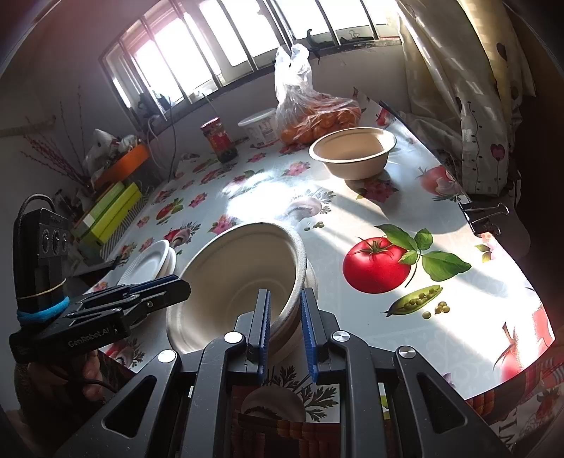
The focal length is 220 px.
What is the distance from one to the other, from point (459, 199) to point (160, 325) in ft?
1.408

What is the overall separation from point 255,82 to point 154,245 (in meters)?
0.590

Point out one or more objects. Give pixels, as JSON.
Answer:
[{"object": "curtain", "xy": [469, 105]}, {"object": "binder clip", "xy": [483, 215]}]

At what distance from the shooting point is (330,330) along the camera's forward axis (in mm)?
85

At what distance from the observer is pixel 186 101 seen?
642 mm

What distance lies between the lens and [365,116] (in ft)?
1.537

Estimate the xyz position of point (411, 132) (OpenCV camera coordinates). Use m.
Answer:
(0.238, -0.195, 0.311)

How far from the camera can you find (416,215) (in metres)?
0.215

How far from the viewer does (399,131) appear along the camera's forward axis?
342 millimetres

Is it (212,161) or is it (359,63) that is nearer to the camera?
(359,63)

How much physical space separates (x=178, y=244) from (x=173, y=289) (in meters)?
0.250

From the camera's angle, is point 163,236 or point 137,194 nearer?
point 163,236

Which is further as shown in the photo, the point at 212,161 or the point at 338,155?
the point at 212,161

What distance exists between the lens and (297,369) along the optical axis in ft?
0.511

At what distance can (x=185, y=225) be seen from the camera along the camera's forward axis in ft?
1.385

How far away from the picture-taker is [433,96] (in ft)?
1.433

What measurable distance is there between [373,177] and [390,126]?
0.189 metres

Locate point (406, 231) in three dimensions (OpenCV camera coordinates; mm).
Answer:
(135, -8, 206)
